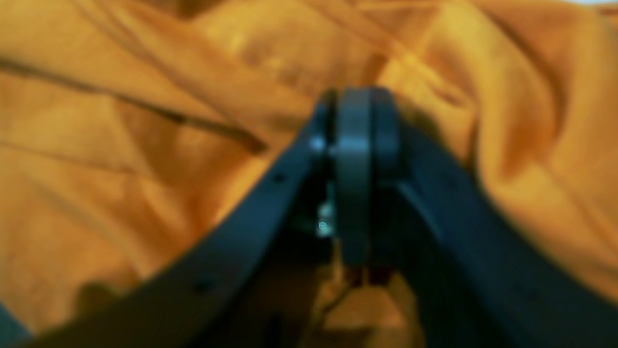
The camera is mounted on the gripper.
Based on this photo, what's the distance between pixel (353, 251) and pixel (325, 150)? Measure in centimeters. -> 2.5 centimetres
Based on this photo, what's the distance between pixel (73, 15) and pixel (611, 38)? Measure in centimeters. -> 16.6 centimetres
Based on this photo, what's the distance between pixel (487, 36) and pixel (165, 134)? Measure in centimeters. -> 10.7 centimetres
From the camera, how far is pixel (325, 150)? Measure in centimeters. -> 9.3 centimetres
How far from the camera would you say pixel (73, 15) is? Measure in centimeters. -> 14.8 centimetres
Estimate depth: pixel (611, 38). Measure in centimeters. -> 9.5 centimetres
